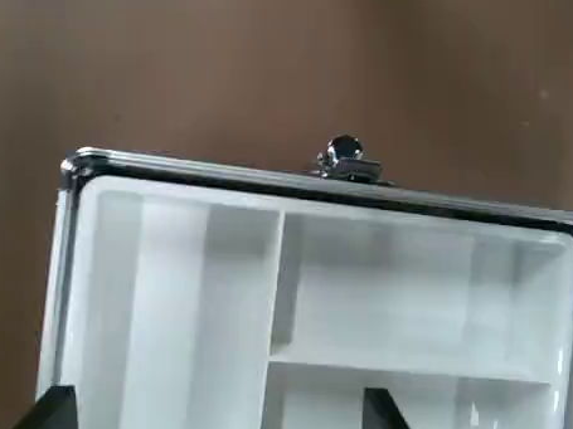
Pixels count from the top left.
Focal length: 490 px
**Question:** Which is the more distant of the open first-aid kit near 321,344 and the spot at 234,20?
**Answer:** the spot at 234,20

